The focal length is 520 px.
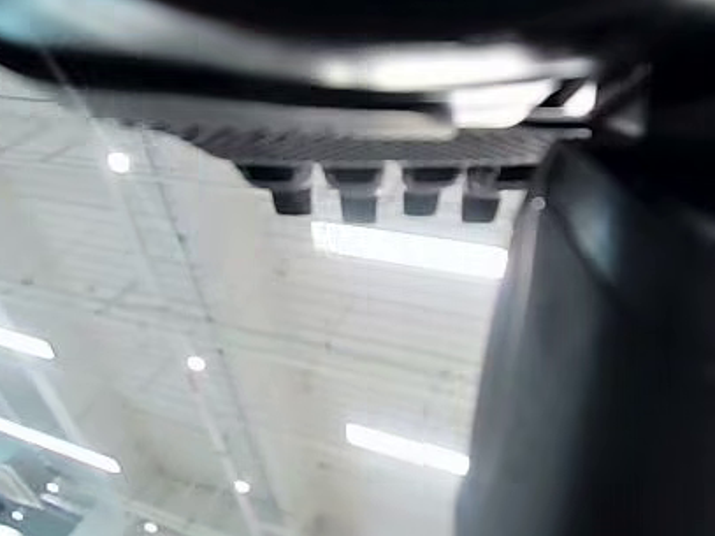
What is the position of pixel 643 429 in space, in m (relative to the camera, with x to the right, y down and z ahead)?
(0.027, 0.015, 0.047)

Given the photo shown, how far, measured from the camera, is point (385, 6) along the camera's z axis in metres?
0.048

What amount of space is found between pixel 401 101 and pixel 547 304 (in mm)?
28

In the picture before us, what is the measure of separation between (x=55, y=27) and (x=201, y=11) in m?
0.014

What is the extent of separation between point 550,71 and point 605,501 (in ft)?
0.145

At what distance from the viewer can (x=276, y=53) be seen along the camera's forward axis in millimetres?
52

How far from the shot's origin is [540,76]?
5.4 cm

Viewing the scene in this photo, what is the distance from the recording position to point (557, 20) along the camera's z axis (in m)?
0.048

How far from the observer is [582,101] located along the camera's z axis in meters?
0.058

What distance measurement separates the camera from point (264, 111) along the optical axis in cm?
6.0

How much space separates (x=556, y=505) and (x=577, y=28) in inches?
1.96

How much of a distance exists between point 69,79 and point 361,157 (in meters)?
0.036

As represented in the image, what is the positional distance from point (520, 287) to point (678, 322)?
0.84 inches

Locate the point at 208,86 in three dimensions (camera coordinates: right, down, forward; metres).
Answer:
(-0.016, -0.019, 0.056)

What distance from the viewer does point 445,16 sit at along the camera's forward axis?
0.048 metres

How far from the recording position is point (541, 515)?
60mm

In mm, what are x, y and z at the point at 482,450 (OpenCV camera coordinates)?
(18, 27, 75)

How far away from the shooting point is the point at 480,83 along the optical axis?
55mm
